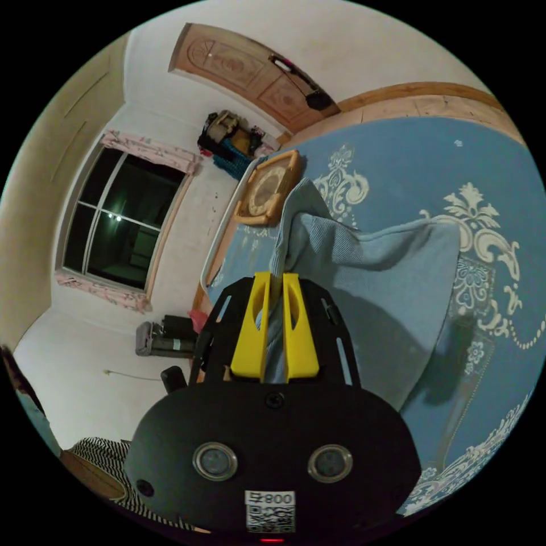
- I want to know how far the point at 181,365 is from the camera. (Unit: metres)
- The camera sees the point at 181,365 at a depth of 2.48m.
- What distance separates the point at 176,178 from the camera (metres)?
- From where the picture was taken, the point at 176,178 is about 2.42m away.
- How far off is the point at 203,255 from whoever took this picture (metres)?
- The depth of the point at 203,255 is 2.98m.
